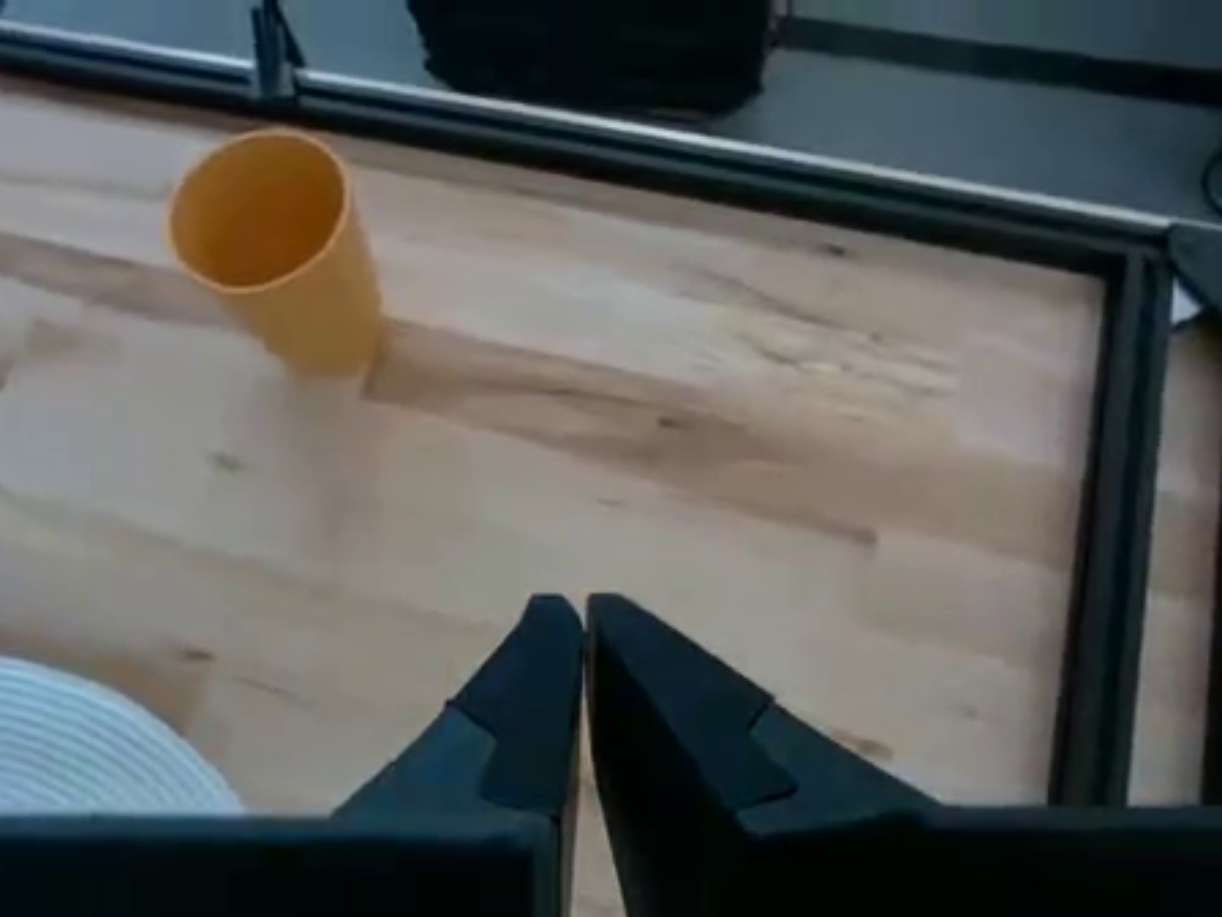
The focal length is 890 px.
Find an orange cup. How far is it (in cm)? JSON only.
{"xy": [268, 240], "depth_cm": 41.1}
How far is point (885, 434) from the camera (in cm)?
40.7
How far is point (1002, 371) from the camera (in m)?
0.411
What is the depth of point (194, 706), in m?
0.399
